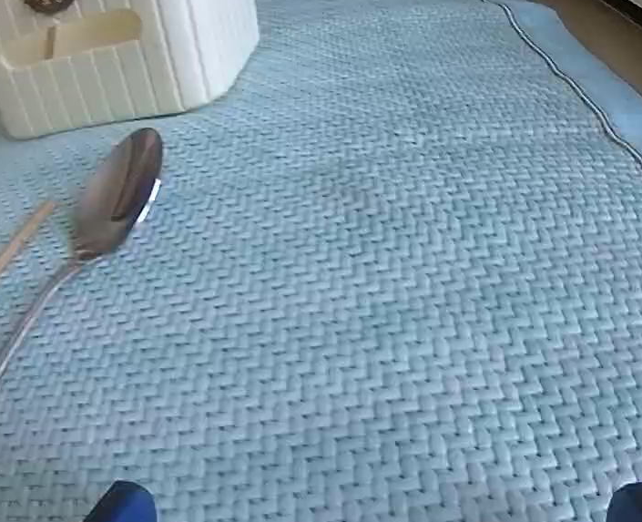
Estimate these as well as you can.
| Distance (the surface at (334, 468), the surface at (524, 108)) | 21cm |
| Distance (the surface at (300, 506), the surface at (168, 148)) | 20cm |
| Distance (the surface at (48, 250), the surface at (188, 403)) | 11cm |
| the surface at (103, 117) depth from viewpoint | 30cm |
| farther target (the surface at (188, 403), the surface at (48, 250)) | the surface at (48, 250) |
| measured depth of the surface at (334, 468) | 13cm |
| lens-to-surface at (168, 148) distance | 27cm |
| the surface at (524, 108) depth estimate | 27cm |
